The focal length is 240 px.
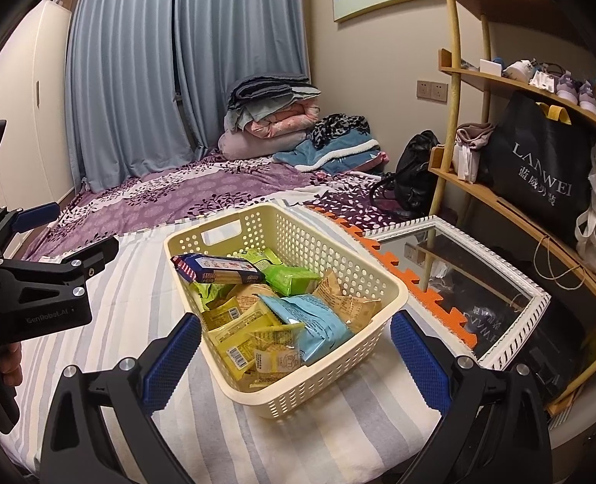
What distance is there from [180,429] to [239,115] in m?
1.435

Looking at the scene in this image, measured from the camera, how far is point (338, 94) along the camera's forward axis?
1.340 m

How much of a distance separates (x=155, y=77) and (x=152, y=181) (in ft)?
2.364

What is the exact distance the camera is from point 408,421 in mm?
176

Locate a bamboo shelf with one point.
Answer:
(507, 215)

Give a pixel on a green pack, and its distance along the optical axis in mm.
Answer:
(293, 278), 296 mm

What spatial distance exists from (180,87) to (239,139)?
57.8 centimetres

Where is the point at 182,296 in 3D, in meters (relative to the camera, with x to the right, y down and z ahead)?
(-0.116, 0.055, 0.214)

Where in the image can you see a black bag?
(539, 161)

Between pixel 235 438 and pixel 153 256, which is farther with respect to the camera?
pixel 153 256

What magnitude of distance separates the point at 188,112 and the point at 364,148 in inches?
44.28

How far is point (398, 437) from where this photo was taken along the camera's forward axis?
0.162 m

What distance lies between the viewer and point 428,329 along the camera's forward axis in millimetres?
276

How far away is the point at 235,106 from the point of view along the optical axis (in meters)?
1.162

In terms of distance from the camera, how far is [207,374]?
23.6 cm

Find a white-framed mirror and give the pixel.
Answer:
[501, 261]

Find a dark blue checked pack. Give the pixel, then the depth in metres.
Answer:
[216,267], 0.258 metres

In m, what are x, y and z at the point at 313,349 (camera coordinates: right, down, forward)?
(0.014, 0.097, 0.200)

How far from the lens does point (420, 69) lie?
28.72 inches

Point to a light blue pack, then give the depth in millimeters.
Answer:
(316,323), 218 millimeters

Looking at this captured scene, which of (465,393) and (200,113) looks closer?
(465,393)

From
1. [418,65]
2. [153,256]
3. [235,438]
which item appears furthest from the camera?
[418,65]

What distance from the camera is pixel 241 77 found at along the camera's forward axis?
1408mm
